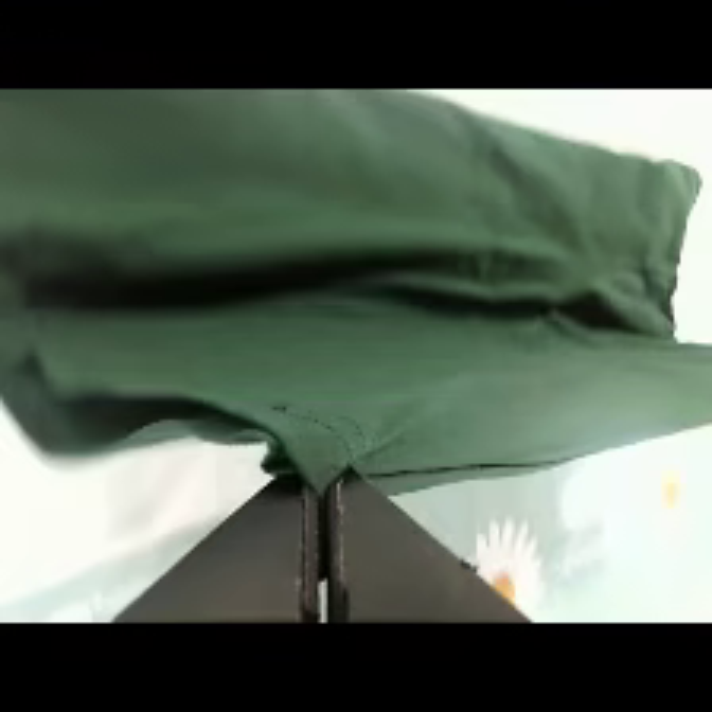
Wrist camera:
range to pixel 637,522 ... 71.6 centimeters
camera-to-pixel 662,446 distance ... 75.0 centimeters
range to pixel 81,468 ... 32.8 centimeters
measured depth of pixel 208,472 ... 37.4 centimeters
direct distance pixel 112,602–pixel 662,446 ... 59.0 centimeters
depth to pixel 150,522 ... 35.3 centimeters
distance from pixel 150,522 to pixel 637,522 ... 52.3 centimeters
